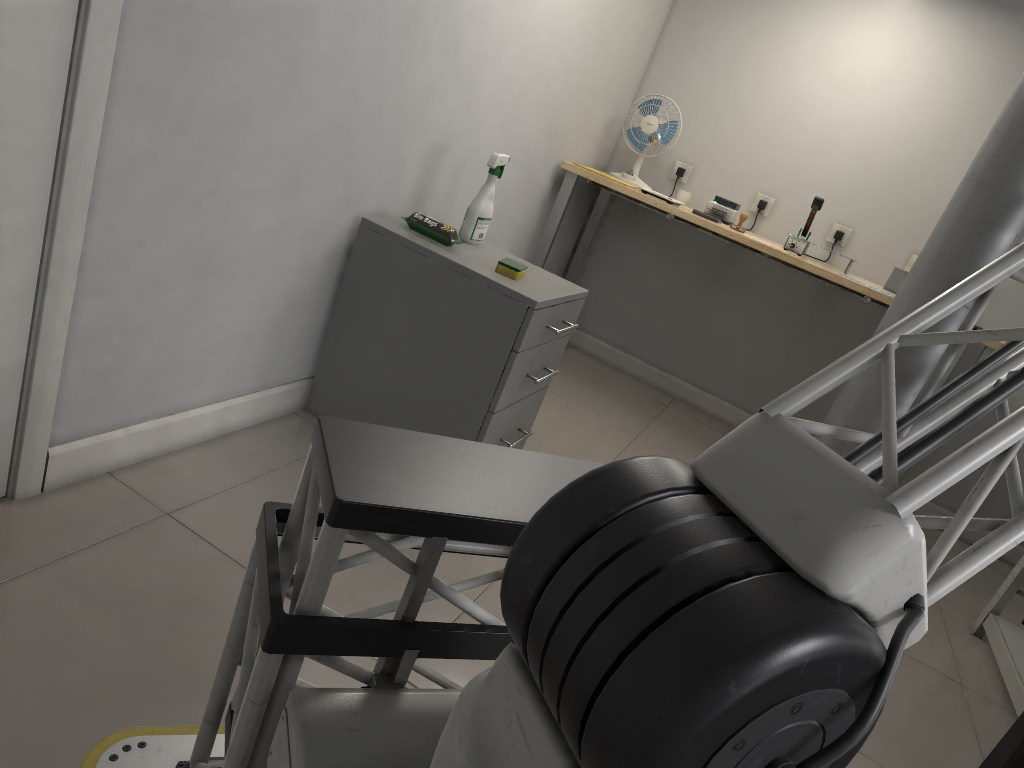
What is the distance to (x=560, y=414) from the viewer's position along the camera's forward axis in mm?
2899

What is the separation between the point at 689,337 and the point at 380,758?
3288 mm

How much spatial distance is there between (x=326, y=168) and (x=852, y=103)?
246.5cm

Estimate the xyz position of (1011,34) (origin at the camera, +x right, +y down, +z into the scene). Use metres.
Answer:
(1.978, -1.384, 2.901)

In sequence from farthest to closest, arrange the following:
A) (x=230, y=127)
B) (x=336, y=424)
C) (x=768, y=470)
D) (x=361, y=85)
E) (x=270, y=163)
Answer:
(x=361, y=85), (x=270, y=163), (x=230, y=127), (x=336, y=424), (x=768, y=470)

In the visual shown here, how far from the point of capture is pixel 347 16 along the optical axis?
5.247 feet

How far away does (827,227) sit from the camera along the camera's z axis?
328.6 centimetres

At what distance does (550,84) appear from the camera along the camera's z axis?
2.646m

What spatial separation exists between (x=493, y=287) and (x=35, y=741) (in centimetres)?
126.9

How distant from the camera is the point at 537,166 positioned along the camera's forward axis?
2885 millimetres

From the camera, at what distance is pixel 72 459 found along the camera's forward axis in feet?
4.850

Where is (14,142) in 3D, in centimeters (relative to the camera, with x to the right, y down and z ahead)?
(-75.5, -36.6, 111.2)

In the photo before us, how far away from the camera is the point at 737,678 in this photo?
28.5 cm

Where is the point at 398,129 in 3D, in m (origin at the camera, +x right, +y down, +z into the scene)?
(-0.303, -0.680, 1.958)

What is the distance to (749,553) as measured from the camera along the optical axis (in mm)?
335

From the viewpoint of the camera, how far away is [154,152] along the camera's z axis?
1.332 m

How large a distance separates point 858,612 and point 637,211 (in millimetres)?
3433

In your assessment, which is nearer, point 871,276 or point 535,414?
point 535,414

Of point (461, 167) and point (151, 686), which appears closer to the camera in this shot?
point (151, 686)

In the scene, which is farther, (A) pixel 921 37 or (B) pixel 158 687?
(A) pixel 921 37

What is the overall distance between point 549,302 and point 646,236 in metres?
1.888

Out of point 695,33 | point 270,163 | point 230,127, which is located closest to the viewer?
point 230,127
